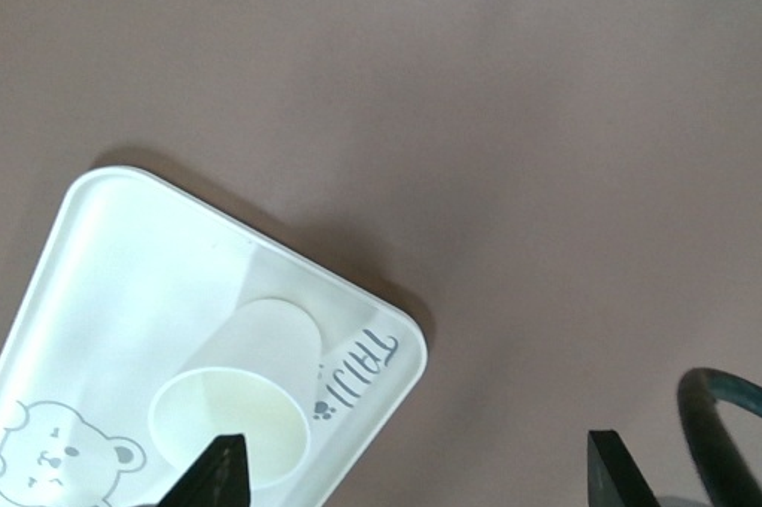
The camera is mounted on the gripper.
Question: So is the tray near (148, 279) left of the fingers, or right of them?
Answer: left

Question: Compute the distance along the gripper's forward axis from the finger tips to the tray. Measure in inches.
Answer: 6.9 inches

